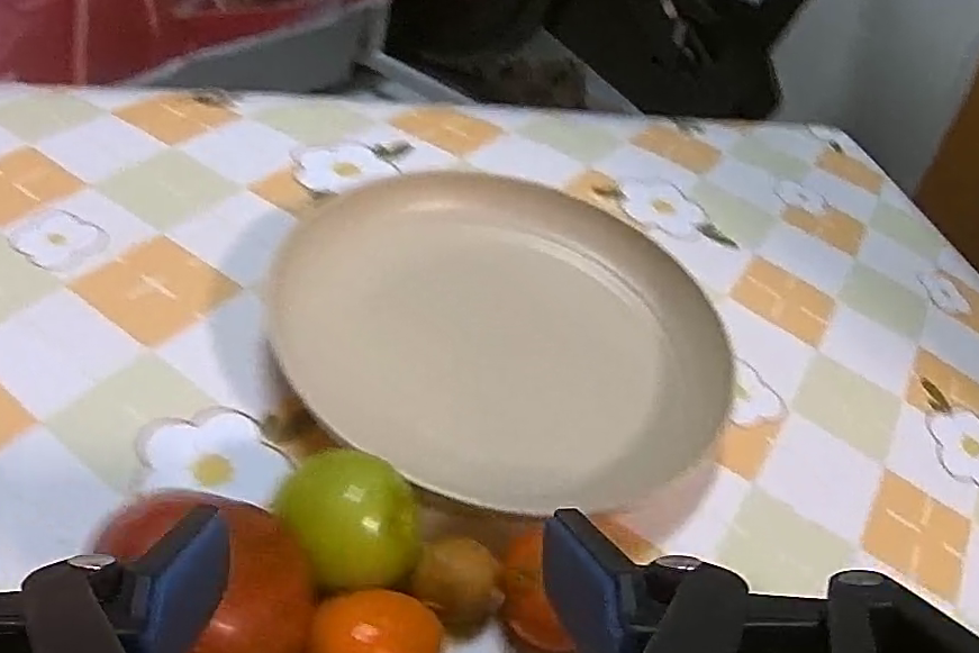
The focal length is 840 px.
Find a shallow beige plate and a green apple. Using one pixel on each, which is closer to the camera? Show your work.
Shallow beige plate: at (489, 334), depth ≈ 35.1 cm
Green apple: at (345, 501), depth ≈ 23.9 cm
Compare the depths: 23.9 < 35.1
Closer: green apple
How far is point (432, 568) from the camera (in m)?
0.250
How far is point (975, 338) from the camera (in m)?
0.413
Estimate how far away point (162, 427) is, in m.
0.299
